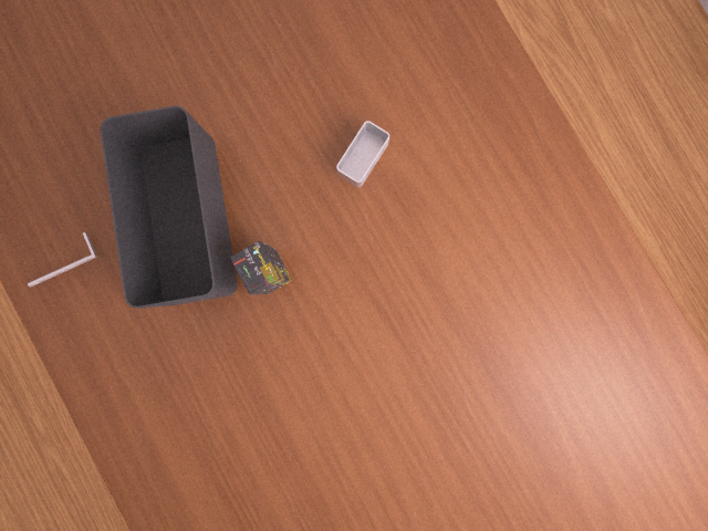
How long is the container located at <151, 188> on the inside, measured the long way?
18 cm.
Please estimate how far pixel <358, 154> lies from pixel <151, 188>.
24 cm.
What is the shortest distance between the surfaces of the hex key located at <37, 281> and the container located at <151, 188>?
6 cm.
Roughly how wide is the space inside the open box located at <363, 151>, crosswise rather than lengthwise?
3 cm.
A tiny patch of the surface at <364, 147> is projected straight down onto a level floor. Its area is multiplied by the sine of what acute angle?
89 deg.
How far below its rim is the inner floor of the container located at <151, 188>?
8 cm.
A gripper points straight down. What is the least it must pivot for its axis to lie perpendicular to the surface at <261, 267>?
0 deg.
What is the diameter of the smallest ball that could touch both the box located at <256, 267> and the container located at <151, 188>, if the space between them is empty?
2 cm.
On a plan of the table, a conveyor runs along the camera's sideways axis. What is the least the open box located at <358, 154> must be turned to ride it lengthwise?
58 deg.
